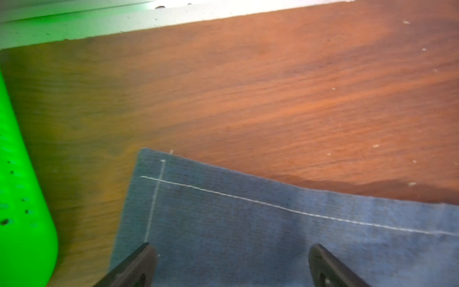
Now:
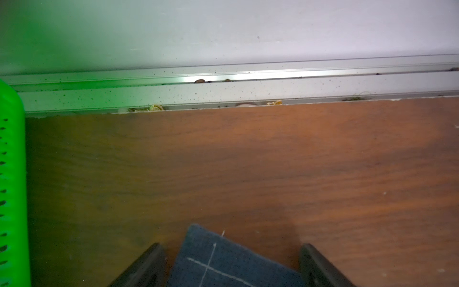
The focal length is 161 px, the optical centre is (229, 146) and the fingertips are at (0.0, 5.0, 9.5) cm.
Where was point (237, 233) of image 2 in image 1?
[202, 135]
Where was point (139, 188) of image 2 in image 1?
[108, 106]
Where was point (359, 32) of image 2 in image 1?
out of view
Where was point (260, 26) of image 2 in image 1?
out of view
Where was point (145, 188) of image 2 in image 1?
[114, 105]
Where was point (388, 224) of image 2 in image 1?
[335, 114]
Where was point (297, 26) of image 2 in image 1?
out of view
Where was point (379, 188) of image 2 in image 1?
[329, 85]
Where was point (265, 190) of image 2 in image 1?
[226, 97]
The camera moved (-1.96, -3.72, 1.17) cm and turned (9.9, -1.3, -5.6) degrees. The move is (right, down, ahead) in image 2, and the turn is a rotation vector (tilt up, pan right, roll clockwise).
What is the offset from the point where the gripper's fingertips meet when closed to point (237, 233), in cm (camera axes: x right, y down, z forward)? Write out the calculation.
Match in image 1: (202, 135)
Lens distortion: small, but non-square pixels can throw off triangulation
Depth by eye ≈ 9.2 cm
Right of the camera ≈ 0.5 cm
Down from the camera ≈ 4.7 cm
Offset = (right, down, depth) - fingertips = (0.5, 4.7, 9.2) - (0.0, 5.0, 9.5) = (0.5, -0.3, -0.3) cm
Between the fingers? yes
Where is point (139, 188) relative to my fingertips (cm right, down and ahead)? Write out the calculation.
Match in image 1: (108, 106)
Lens distortion: small, but non-square pixels can throw off triangulation
Depth by eye ≈ 9.8 cm
Right of the camera ≈ -5.5 cm
Down from the camera ≈ 2.4 cm
Offset = (right, down, depth) - fingertips = (-5.5, 2.4, 9.8) - (0.0, 5.0, 9.5) = (-5.5, -2.6, 0.3) cm
Between the fingers? no
